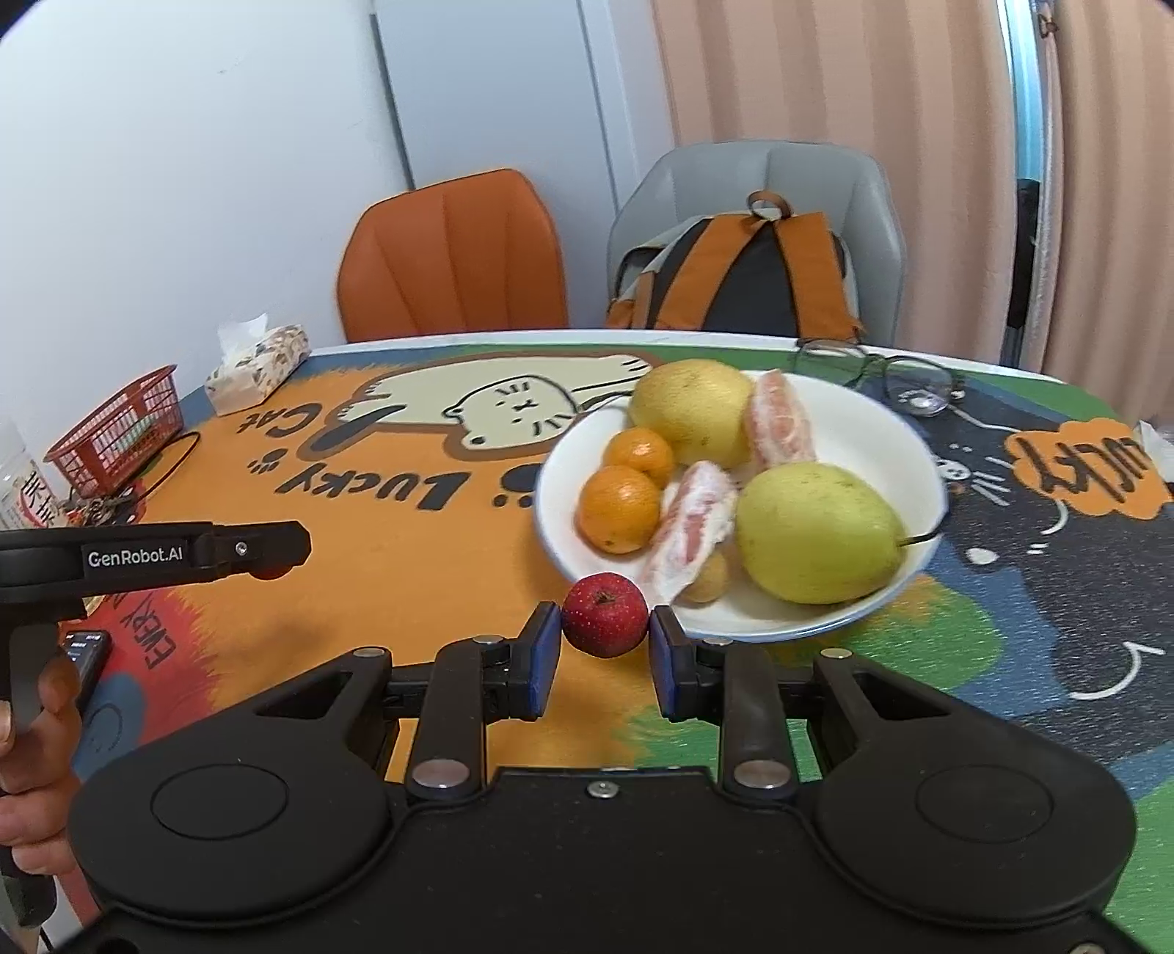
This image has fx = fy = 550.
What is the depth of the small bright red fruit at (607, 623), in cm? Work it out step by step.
Actual size: about 2.2 cm
Endpoints: (591, 575), (618, 656)
Apparent size = sqrt((618 - 591)^2 + (656 - 575)^2) = 85 px
Distance = focal length * actual size / apparent size = 550 * 2.2 / 85 = 14.2 cm
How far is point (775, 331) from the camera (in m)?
0.636
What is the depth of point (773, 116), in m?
1.137
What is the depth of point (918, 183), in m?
1.089
